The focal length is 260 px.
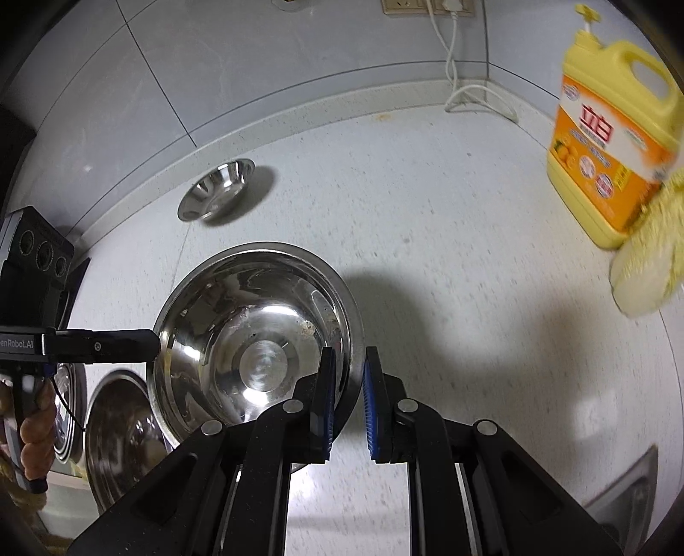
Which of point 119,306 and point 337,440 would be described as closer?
point 337,440

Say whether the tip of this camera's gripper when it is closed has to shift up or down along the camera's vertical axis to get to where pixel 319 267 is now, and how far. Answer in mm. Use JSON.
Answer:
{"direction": "up", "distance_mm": 47}

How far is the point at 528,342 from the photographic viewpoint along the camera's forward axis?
160mm

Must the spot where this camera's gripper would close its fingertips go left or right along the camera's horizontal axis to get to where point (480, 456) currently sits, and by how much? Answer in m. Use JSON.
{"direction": "right", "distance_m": 0.036}

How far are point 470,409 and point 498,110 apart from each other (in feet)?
1.533

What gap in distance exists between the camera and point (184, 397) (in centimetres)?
11.8

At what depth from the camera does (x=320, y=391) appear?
0.277 ft

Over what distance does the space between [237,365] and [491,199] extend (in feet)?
0.901

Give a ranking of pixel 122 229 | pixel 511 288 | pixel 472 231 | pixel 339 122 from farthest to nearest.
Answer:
pixel 122 229
pixel 339 122
pixel 472 231
pixel 511 288

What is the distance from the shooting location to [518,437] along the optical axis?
0.129 m

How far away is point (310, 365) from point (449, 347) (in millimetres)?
101

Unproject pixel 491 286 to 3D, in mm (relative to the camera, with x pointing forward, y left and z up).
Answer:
(189, -120, 1)

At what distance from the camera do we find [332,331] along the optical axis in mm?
134

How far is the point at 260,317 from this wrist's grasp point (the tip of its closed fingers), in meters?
0.059

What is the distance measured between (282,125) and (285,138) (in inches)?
0.98

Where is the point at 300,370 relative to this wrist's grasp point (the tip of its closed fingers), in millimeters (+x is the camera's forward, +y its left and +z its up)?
(12, 24, -10)

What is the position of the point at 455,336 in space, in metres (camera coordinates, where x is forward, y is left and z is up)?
(0.178, -0.083, -0.035)

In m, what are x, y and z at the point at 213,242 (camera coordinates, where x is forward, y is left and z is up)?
(0.296, 0.160, 0.056)

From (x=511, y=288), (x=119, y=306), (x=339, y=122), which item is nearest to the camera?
(x=511, y=288)

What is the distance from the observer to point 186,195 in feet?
1.068

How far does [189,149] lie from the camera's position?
387 mm

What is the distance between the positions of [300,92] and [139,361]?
0.439 m

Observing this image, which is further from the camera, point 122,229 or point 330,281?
point 122,229

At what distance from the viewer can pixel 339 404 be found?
0.101 meters

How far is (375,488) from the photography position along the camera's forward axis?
137 mm

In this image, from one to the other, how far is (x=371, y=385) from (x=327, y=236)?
0.187 metres
